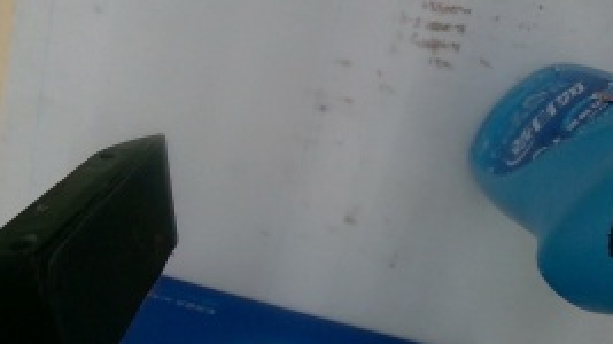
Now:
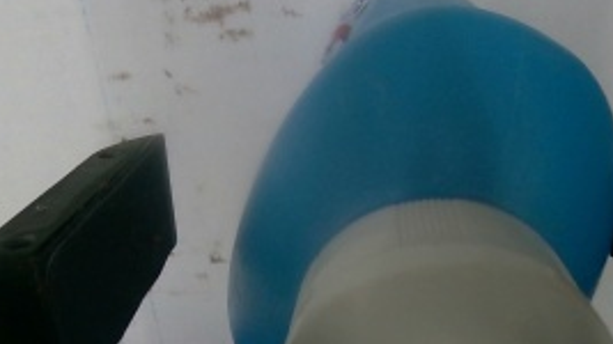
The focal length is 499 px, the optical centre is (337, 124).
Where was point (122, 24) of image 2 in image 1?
[364, 27]
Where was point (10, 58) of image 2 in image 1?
[269, 21]
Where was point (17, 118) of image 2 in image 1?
[251, 65]
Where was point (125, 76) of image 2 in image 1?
[347, 64]
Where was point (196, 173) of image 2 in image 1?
[366, 151]
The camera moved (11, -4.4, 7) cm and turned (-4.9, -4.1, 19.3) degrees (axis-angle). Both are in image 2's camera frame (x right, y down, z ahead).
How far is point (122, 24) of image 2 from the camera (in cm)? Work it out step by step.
Same point in image 1: (364, 27)
Lens distortion: small
With the camera's turn undone = (364, 27) rotated by (4.9, 4.1, -19.3) degrees = (359, -28)
Disparity in x = 359 − 122 = 237 px
Pixels from centre = 359 − 337 = 22 px
Depth = (focal length × move right − pixels from centre × move ahead) ÷ disparity = (499 × 11 − 22 × 7) ÷ 237 = (5489 − 154) ÷ 237 = 5335 ÷ 237 = 22.5 cm
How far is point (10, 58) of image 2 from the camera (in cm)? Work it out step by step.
Same point in image 1: (269, 21)
Lens distortion: small
With the camera's turn undone = (269, 21) rotated by (4.9, 4.1, -19.3) degrees = (266, 0)
Disparity in x = 266 − 10 = 256 px
Pixels from centre = 266 − 337 = -71 px
Depth = (focal length × move right − pixels from centre × move ahead) ÷ disparity = (499 × 11 − (-71) × 7) ÷ 256 = (5489 − (-497)) ÷ 256 = 5986 ÷ 256 = 23.4 cm
